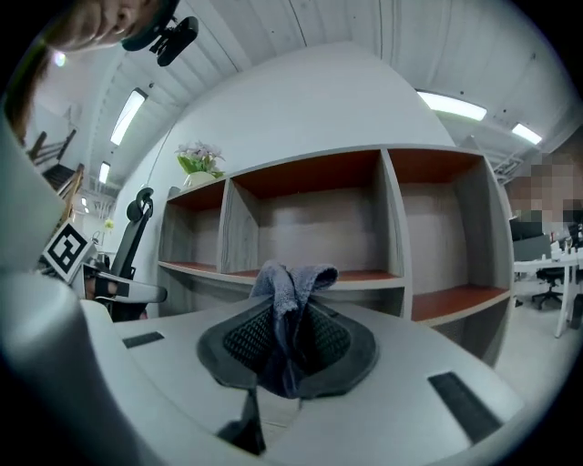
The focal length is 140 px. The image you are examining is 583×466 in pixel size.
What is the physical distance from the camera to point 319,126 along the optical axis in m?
0.386

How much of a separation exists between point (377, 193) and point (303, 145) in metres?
0.272

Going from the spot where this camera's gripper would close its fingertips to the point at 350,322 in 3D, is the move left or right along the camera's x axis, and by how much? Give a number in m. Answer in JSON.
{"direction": "right", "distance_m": 0.038}

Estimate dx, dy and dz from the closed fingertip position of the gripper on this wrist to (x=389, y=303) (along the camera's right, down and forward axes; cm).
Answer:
(17.5, 7.8, 8.7)

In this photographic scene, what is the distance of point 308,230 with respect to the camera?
339 millimetres

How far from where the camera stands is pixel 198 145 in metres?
0.350

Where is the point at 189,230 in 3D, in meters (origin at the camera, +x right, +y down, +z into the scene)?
(-0.396, 0.008, 0.455)

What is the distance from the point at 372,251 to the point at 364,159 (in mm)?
194

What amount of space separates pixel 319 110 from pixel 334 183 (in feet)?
1.083

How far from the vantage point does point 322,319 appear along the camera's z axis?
0.075 m

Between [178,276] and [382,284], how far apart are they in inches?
22.73

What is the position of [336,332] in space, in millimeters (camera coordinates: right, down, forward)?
(25, 58, 64)

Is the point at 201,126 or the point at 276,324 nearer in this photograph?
the point at 276,324

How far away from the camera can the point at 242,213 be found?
31.8cm

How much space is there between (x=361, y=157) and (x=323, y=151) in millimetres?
69

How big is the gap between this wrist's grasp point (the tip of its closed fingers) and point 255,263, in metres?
0.266

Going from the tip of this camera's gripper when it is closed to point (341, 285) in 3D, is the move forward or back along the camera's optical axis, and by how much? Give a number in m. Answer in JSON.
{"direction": "forward", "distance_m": 0.065}

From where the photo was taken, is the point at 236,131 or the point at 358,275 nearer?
the point at 358,275

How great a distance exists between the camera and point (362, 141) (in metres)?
0.333

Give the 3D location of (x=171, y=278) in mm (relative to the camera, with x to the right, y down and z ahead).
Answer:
(-410, 171, 363)

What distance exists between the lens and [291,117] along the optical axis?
16.88 inches

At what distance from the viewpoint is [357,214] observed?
0.308 metres

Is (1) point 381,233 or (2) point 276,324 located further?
(1) point 381,233

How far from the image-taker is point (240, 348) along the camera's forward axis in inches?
2.34

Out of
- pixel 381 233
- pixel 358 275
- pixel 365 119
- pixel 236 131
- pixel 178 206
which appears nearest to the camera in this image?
pixel 358 275

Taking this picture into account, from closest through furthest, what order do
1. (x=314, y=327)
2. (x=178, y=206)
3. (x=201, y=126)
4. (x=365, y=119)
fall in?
1. (x=314, y=327)
2. (x=365, y=119)
3. (x=178, y=206)
4. (x=201, y=126)

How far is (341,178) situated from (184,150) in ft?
1.551
